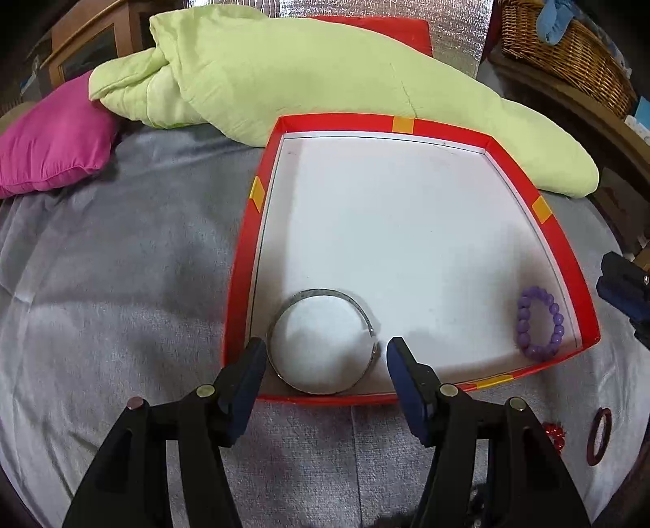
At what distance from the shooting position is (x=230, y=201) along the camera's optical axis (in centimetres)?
20.4

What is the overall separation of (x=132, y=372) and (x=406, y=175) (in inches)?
11.03

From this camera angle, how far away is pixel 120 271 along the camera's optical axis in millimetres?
159

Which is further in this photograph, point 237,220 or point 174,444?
point 237,220

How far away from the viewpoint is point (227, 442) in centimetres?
6.2

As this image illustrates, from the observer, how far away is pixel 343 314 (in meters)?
0.14

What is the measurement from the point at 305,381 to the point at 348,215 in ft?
0.41

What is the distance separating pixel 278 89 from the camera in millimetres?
202

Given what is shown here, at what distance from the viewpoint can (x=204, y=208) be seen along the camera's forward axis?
198mm

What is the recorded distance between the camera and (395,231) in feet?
0.59

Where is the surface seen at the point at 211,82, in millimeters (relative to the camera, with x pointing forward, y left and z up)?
(178, 118, 204)

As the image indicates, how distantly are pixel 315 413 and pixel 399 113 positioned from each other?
29.5 centimetres

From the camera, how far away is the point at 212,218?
0.624 ft

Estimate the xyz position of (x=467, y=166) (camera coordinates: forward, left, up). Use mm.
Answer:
(236, -167, 131)

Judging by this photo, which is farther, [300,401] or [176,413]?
[300,401]

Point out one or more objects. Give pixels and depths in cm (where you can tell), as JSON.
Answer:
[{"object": "long green pillow", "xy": [325, 78], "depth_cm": 19.9}, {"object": "pink cushion", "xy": [52, 134]}, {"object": "wicker basket", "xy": [569, 48]}, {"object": "silver bangle", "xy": [323, 297]}, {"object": "purple bead bracelet", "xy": [540, 322]}, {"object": "dark red ring", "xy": [600, 433]}]

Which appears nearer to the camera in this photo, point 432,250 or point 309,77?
point 432,250

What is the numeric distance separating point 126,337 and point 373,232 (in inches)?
7.68
